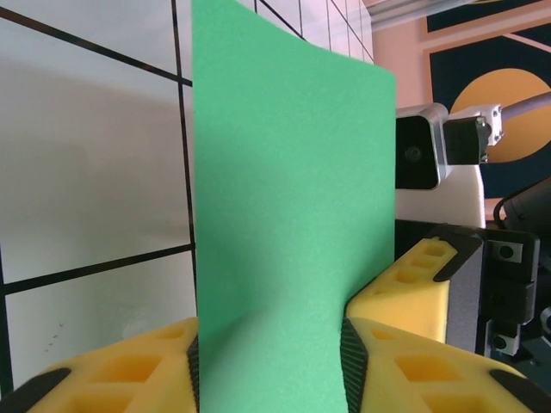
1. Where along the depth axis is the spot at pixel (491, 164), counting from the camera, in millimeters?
668
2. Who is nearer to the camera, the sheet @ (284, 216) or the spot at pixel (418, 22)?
sheet @ (284, 216)
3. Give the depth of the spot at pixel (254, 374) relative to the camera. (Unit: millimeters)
96
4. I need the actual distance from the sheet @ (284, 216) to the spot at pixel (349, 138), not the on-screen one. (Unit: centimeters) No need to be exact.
4
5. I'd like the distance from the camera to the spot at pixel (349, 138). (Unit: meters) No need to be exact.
0.12
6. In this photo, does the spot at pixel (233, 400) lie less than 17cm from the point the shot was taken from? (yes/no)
yes
